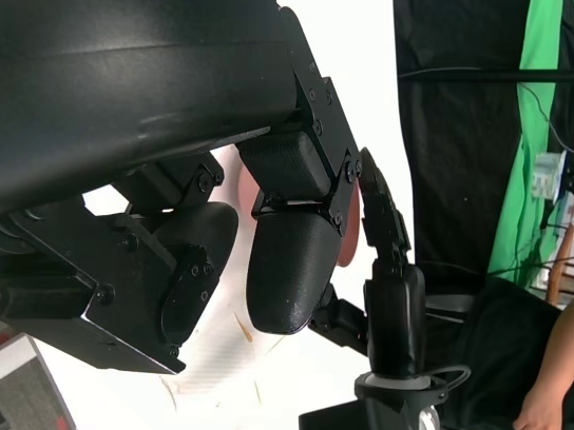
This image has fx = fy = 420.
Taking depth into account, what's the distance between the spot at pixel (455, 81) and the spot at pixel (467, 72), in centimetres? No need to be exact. 3 centimetres.
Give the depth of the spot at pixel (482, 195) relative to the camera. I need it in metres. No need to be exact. 0.95 metres.
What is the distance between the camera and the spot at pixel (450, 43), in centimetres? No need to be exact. 82 centimetres.
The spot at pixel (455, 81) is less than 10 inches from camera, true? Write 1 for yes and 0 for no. 0
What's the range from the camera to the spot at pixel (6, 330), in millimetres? 926 millimetres.
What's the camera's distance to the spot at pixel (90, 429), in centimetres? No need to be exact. 31 centimetres.
